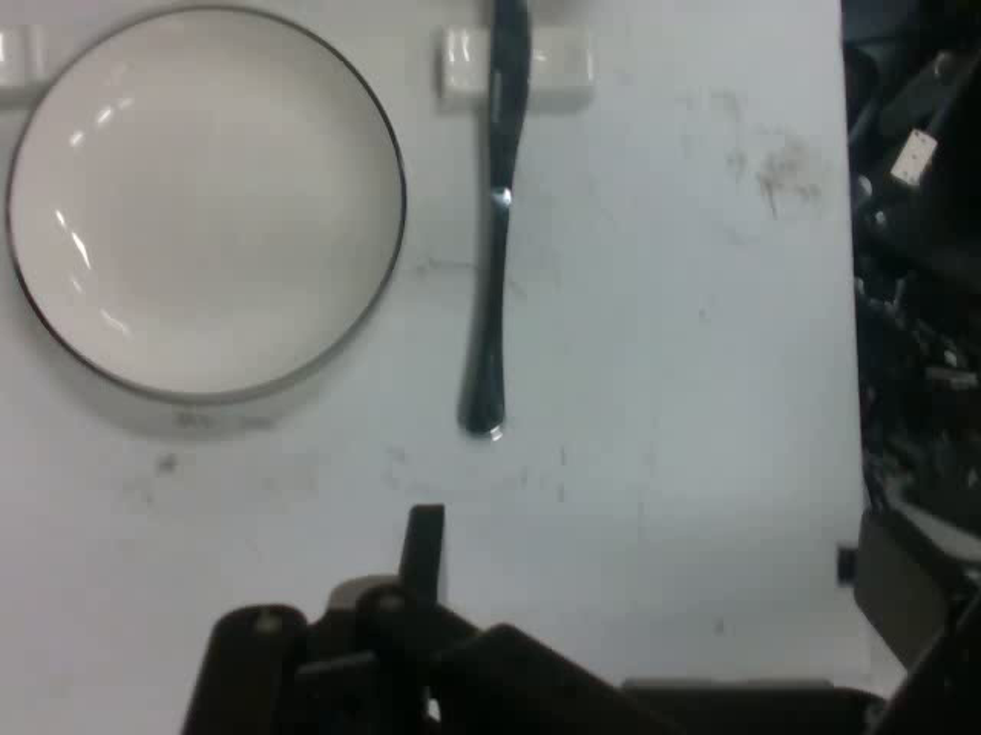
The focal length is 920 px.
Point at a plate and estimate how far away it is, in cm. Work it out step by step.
Pixel: (207, 201)
Opposite edges: (41, 320), (368, 87)
Span in the image = √((368 - 41)² + (320 - 87)²) = 402 px
True span ≈ 18.3 cm
Distance from the camera = focal length × true span / span in the image = 920 × 18.3 / 402 = 41.9 cm
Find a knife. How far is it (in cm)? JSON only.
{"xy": [497, 213], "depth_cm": 44.7}
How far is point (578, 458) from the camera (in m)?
0.438
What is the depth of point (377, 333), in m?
0.443
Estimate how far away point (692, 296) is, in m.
0.447
